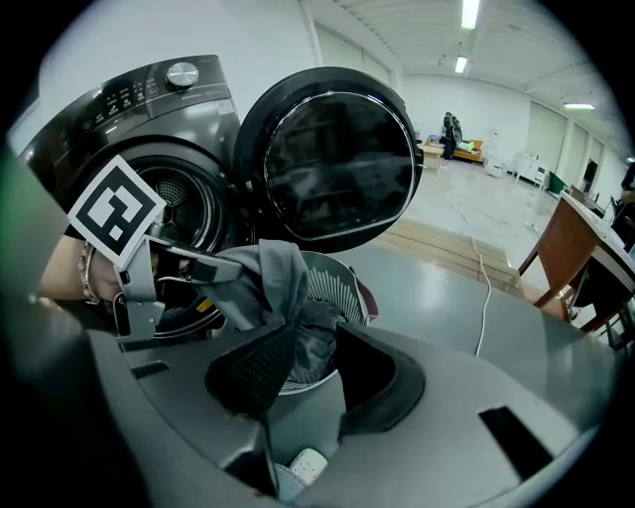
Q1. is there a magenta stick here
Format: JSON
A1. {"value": false}

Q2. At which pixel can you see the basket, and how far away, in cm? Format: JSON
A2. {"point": [337, 283], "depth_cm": 41.2}

